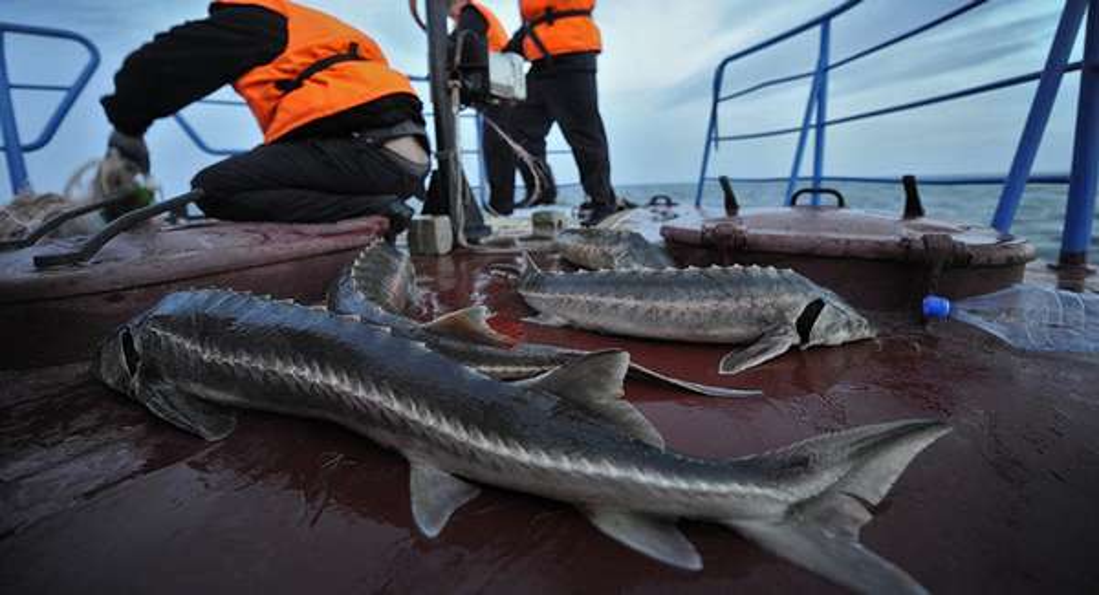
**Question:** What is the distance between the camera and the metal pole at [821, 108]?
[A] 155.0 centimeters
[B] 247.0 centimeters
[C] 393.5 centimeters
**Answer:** [B]

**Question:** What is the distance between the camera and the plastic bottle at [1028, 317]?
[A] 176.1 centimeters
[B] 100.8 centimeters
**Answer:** [B]

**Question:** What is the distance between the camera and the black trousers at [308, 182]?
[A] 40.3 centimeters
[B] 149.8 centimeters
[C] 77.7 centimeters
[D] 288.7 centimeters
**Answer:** [B]

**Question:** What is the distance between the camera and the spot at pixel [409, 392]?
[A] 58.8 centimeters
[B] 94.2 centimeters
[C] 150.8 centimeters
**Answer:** [A]

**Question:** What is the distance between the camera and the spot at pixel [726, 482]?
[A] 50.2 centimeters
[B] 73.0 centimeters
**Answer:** [A]

